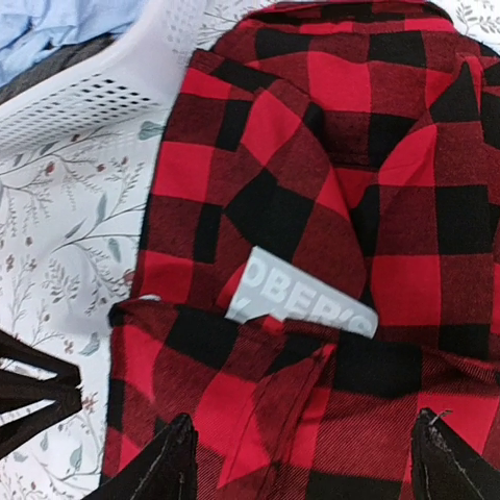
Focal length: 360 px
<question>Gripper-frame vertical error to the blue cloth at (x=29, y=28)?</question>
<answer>18.2 centimeters up</answer>
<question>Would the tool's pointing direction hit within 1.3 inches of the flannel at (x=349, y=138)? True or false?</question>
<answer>false</answer>
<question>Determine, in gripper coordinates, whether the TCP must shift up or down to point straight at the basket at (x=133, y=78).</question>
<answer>up</answer>
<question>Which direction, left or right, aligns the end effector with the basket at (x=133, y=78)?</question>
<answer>left</answer>
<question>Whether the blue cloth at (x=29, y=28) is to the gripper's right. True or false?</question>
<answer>false</answer>
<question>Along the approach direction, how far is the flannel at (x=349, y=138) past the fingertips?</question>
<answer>15.0 centimeters</answer>
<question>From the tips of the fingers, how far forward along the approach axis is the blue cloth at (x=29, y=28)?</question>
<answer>23.4 centimeters</answer>
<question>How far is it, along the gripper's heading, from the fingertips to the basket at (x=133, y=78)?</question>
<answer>15.6 centimeters</answer>
